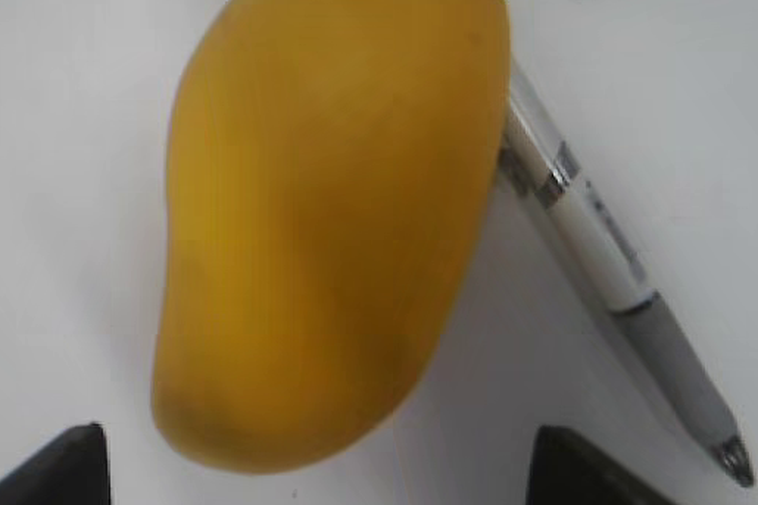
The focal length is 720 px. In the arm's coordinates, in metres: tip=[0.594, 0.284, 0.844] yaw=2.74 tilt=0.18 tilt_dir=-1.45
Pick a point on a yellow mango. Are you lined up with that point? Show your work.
Yellow mango: at (339, 112)
Where the gripper would land: (320, 430)
Offset right in the picture ≈ 0.002 m
Offset up in the picture ≈ 0.059 m
Picture right, in the arm's axes = (cos(yaw), sin(yaw)) = (cos(2.74), sin(2.74)) = (-0.920, 0.391)
Picture up, in the arm's axes = (-sin(yaw), cos(yaw)) = (-0.391, -0.920)
Move = offset right · picture right + offset up · picture up = 0.002 · (-0.920, 0.391) + 0.059 · (-0.391, -0.920) = (-0.025, -0.053) m
Target = tip + move = (0.594, 0.284) + (-0.025, -0.053) = (0.569, 0.231) m
Length of the move = √((-0.025)² + (-0.053)²) = 0.059 m
Lined up (within 0.02 m)? 0.059 ≥ 0.02, so no
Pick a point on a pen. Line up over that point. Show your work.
Pen: at (539, 162)
Where the gripper would land: (320, 430)
Offset right in the picture ≈ 0.047 m
Offset up in the picture ≈ 0.049 m
Picture right, in the arm's axes = (cos(yaw), sin(yaw)) = (cos(2.74), sin(2.74)) = (-0.920, 0.391)
Picture up, in the arm's axes = (-sin(yaw), cos(yaw)) = (-0.391, -0.920)
Move = offset right · picture right + offset up · picture up = 0.047 · (-0.920, 0.391) + 0.049 · (-0.391, -0.920) = (-0.062, -0.027) m
Target = tip + move = (0.594, 0.284) + (-0.062, -0.027) = (0.532, 0.257) m
Length of the move = √((-0.062)² + (-0.027)²) = 0.068 m
Lined up already (within 0.02 m)? 0.068 ≥ 0.02, so no
